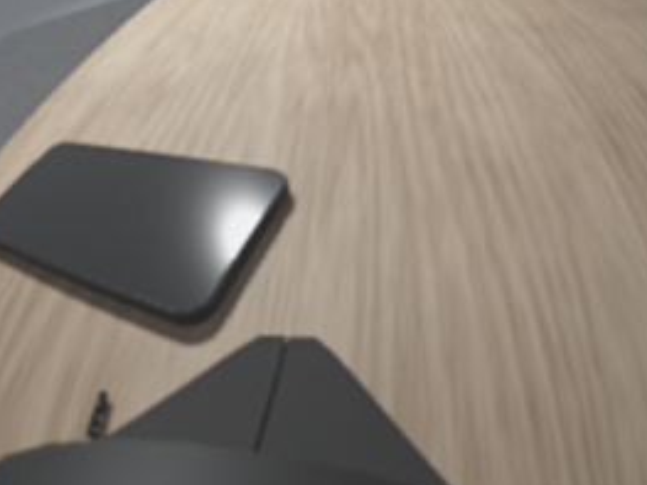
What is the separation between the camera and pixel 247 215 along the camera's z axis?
0.552ft

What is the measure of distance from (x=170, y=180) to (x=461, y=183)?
0.399ft

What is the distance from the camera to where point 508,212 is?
0.537 ft

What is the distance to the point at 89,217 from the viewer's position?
7.10 inches

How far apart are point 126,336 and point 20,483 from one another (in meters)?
0.130

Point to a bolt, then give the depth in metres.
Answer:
(97, 414), 0.122 metres

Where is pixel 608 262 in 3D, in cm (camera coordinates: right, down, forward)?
(10.1, 0.8, 14.1)

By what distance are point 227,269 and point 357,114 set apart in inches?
4.40

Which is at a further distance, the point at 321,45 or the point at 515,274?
the point at 321,45

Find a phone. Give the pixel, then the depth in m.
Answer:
(138, 225), 0.172 m

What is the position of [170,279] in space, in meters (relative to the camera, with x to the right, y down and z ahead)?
(-0.052, 0.013, 0.151)

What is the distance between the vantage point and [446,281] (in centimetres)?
14.7

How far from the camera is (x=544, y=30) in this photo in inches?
10.91

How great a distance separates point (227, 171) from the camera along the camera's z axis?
0.619 ft

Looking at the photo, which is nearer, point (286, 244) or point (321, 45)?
point (286, 244)

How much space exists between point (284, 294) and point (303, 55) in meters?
0.187

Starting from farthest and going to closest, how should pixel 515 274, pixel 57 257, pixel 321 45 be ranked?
1. pixel 321 45
2. pixel 57 257
3. pixel 515 274

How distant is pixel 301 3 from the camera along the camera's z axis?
35.8 cm

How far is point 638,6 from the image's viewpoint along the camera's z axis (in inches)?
12.43
